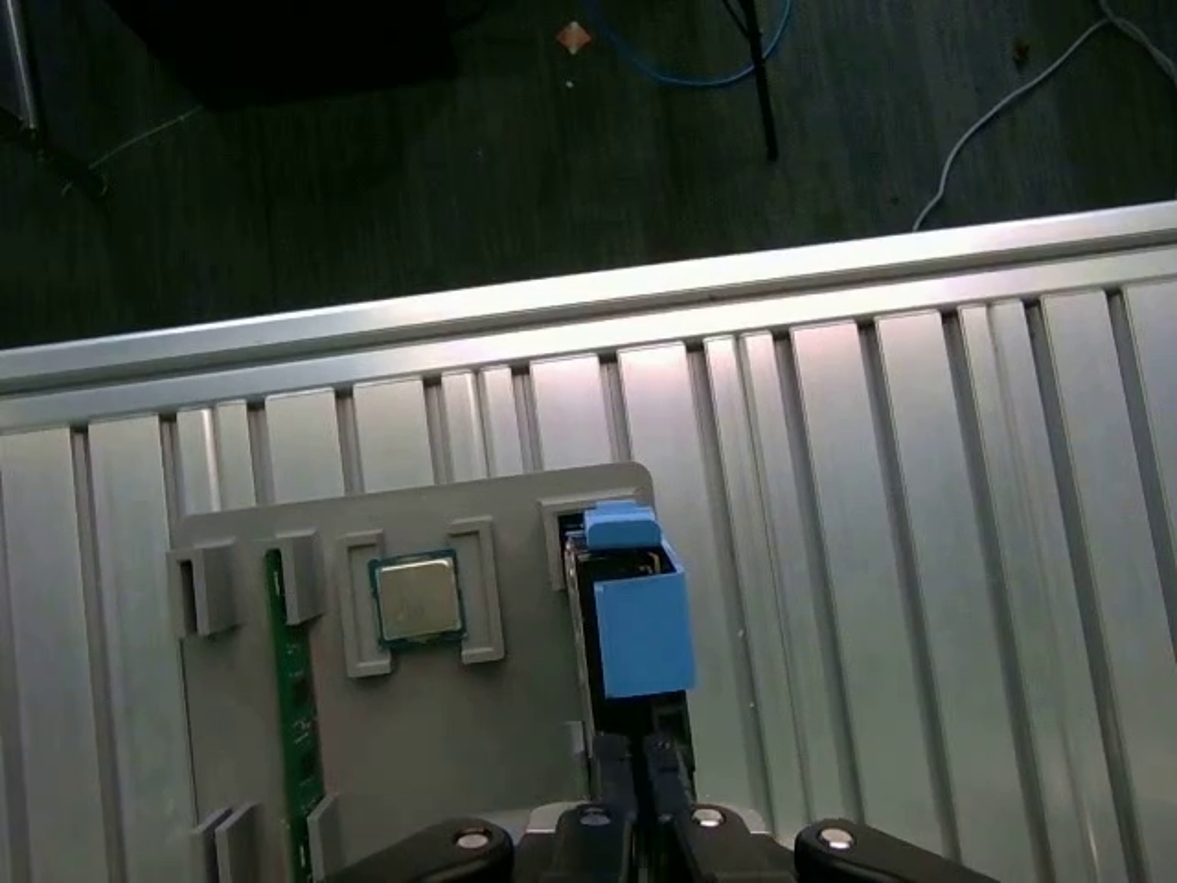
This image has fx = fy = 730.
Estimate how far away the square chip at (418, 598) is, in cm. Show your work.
Physical size ≈ 3.5 cm
Opposite edges: (375, 604), (459, 593)
Size in the image = √((459 − 375)² + (604 − 593)²) = 85 px
Distance from the camera = focal length × physical size / size in the image = 730 × 3.5 / 85 = 30.1 cm
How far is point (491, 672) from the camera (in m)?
0.307
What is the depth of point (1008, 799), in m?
0.316
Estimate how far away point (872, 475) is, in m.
0.325
